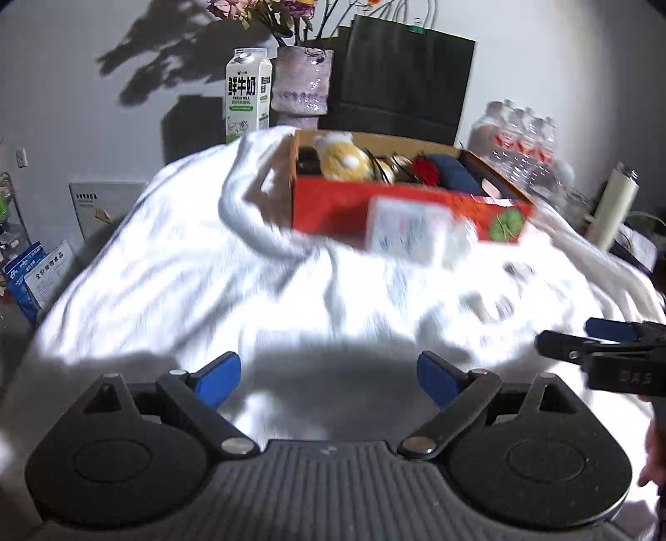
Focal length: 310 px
<question>how far apart the spot at pixel (x=149, y=73) and the spot at pixel (x=547, y=384)
A) 961mm
B) 1565mm</question>
<answer>A</answer>
<question>What's the distance from my viewpoint to the spot at pixel (x=150, y=293)?
A) 2467mm
B) 251mm
C) 538mm
D) 1152mm</question>
<answer>B</answer>
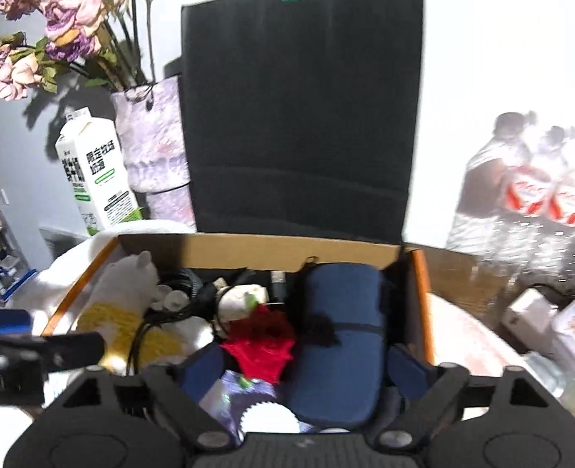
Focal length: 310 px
<question>how far apart the spot at pixel (x=516, y=165) and the spot at pixel (x=95, y=148)
A) 534mm
B) 994mm
C) 287mm
D) 154mm</question>
<answer>A</answer>
<question>What's the distance from my viewpoint to the spot at pixel (x=516, y=165)?
A) 287mm
B) 517mm
C) 929mm
D) 160mm</question>
<answer>A</answer>
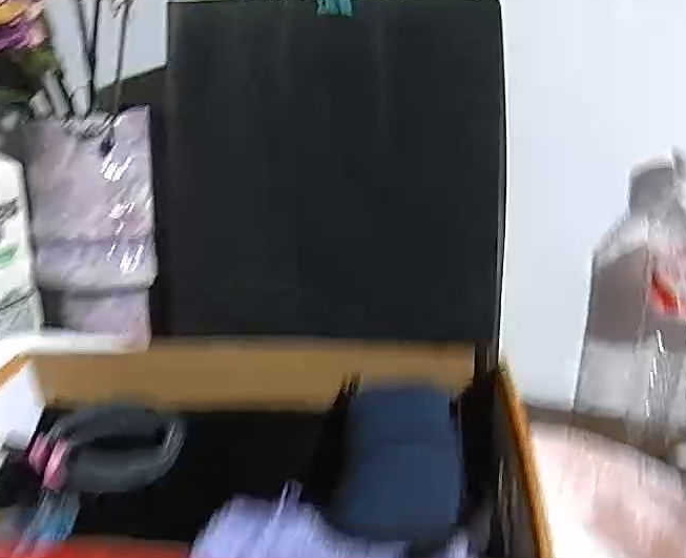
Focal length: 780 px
<question>how far apart the spot at pixel (x=34, y=265) and the spot at pixel (x=316, y=218)
A) 413mm
B) 254mm</question>
<answer>B</answer>
<question>What's the distance from my viewpoint to the spot at pixel (x=316, y=218)?
A) 2247mm
B) 887mm
C) 557mm
D) 1412mm</question>
<answer>C</answer>
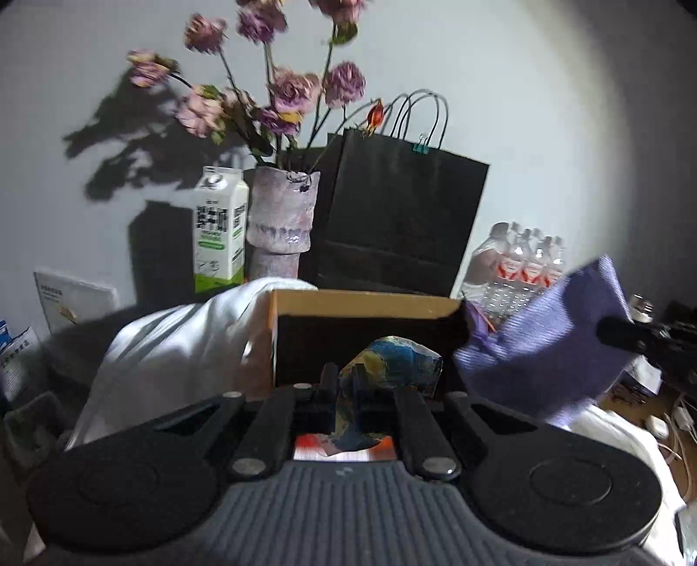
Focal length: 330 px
<question>how far apart the spot at pixel (x=209, y=388) and the spot at pixel (x=347, y=241)
A) 330mm
B) 634mm</question>
<answer>A</answer>
<question>What's the distance from my viewpoint to the spot at pixel (x=603, y=419)?
A) 1145mm
B) 179mm
C) 617mm
D) 333mm</question>
<answer>D</answer>
